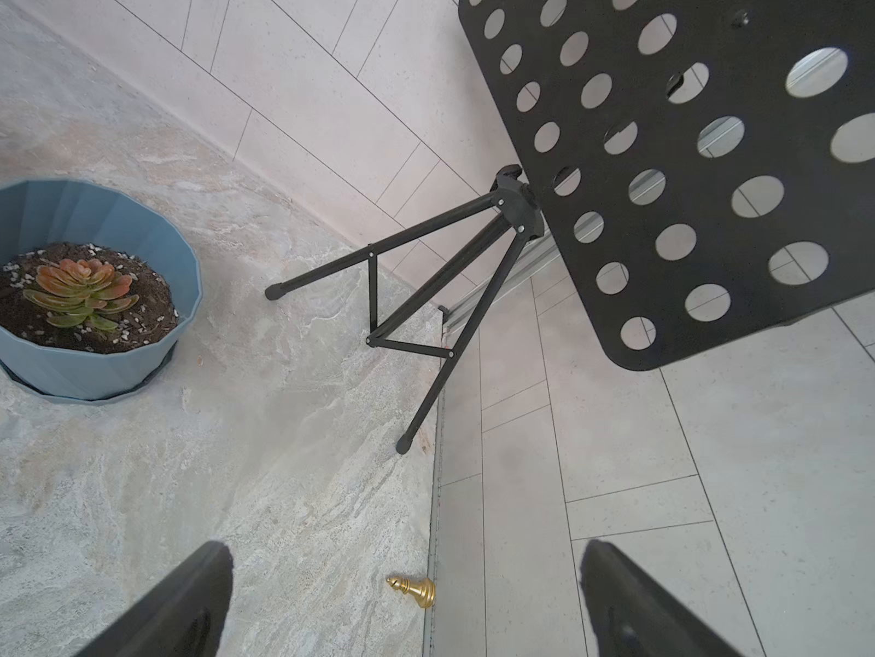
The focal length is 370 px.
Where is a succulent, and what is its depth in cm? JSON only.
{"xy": [86, 286], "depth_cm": 28.5}
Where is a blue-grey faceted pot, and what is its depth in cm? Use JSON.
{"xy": [28, 215], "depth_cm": 27.4}
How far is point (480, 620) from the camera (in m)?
0.441
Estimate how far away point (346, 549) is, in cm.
41.5
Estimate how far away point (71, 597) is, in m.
0.272
